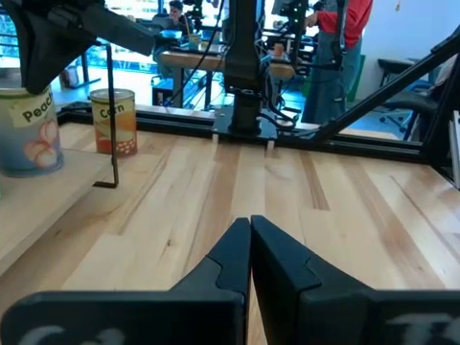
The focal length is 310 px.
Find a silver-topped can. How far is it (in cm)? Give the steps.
Pixel: (19, 113)
Opposite edges: (6, 68), (39, 174)
Size in pixels = √((39 - 6)² + (174 - 68)²) = 111 px
Real size ≈ 11.7 cm
Depth = focal length × real size / size in pixels = 310 × 11.7 / 111 = 32.7 cm
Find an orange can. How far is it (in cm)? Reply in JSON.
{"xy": [126, 145], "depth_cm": 49.6}
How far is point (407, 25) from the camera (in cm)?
351.6
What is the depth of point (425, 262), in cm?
33.6
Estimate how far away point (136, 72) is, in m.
3.519
